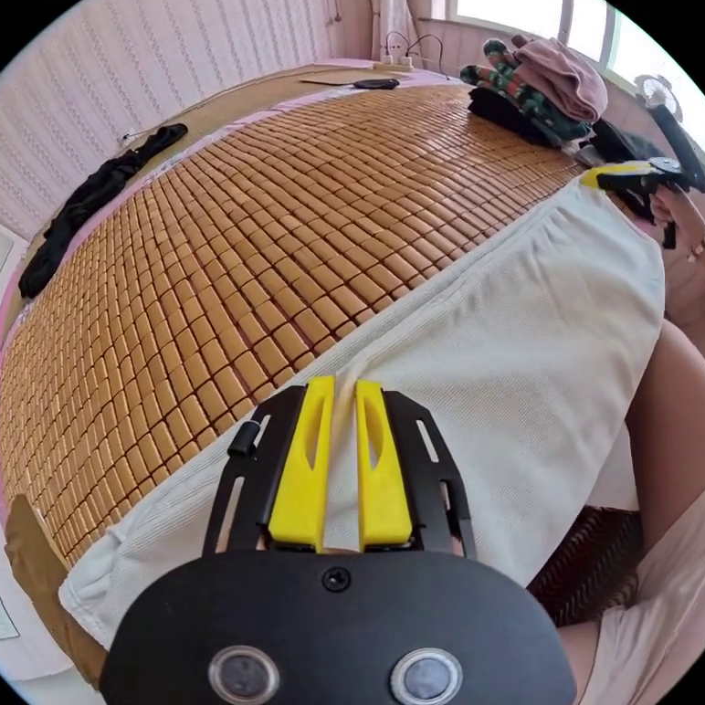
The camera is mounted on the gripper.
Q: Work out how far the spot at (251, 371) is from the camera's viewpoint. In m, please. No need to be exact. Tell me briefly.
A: From the lens, the spot at (251, 371) is about 0.23 m away.
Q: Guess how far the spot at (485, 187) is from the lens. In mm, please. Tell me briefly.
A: The z-distance from the camera to the spot at (485, 187) is 327 mm.
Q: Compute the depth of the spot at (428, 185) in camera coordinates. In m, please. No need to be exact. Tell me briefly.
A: The camera is separated from the spot at (428, 185) by 0.33 m.
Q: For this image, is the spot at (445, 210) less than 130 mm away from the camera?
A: No.
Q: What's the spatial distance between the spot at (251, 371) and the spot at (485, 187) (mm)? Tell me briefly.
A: The Euclidean distance from the spot at (251, 371) to the spot at (485, 187) measures 419 mm.
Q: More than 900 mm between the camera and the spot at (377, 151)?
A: No.
